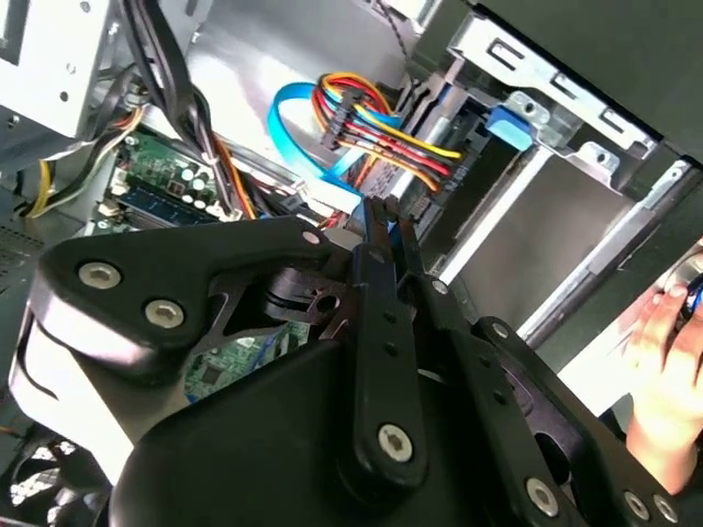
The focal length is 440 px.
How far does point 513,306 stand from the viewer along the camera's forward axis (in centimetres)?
24.0

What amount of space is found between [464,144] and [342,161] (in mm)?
115

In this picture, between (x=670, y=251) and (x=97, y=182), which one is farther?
(x=97, y=182)

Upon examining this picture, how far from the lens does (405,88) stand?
0.875 feet

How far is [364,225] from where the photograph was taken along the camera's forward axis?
0.14 metres

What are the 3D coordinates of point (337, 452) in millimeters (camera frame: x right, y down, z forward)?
(-2, 29, 65)

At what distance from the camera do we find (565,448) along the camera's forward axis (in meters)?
0.10

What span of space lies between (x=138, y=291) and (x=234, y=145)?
0.878 feet

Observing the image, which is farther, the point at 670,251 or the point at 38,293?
the point at 670,251

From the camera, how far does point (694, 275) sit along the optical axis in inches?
14.48

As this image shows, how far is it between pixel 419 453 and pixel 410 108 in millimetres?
195

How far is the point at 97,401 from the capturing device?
0.06m

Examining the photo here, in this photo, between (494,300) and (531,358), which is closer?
(531,358)

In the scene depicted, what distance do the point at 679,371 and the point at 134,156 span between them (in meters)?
0.46

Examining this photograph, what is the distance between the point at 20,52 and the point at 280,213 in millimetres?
152

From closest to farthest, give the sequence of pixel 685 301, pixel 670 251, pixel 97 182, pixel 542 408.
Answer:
pixel 542 408 < pixel 670 251 < pixel 97 182 < pixel 685 301

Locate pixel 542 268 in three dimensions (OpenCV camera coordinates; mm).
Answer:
(102, 4, 230)

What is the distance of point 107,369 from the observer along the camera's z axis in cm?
6.7

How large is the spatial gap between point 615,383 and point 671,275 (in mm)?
131

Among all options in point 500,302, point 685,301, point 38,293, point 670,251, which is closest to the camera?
point 38,293

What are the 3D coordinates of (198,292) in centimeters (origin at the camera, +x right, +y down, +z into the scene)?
(-2.7, 0.6, 7.7)

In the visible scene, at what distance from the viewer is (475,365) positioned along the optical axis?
90 millimetres

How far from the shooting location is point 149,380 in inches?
2.68
